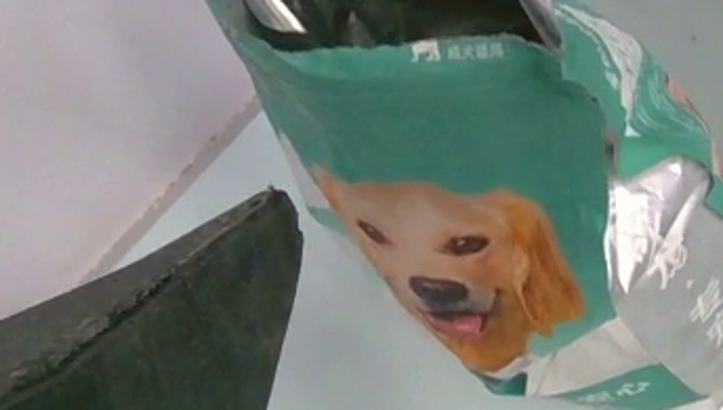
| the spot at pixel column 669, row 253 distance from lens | 364 millimeters |
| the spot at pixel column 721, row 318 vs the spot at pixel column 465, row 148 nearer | the spot at pixel column 465, row 148 |
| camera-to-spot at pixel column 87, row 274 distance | 837 millimeters |
